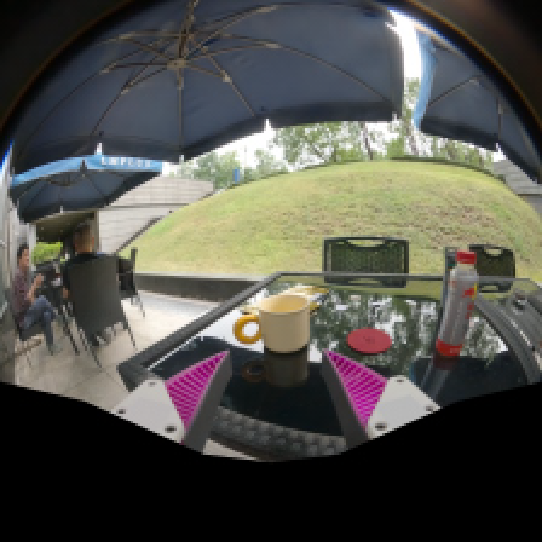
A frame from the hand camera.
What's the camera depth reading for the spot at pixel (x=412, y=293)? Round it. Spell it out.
Fifty-six centimetres
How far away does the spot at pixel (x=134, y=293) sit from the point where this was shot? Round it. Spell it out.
Two hundred three centimetres
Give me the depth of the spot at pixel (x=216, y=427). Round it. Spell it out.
Nineteen centimetres
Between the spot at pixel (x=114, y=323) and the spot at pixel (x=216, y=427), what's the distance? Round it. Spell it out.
One hundred seventy-eight centimetres
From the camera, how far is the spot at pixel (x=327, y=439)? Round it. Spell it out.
Sixteen centimetres
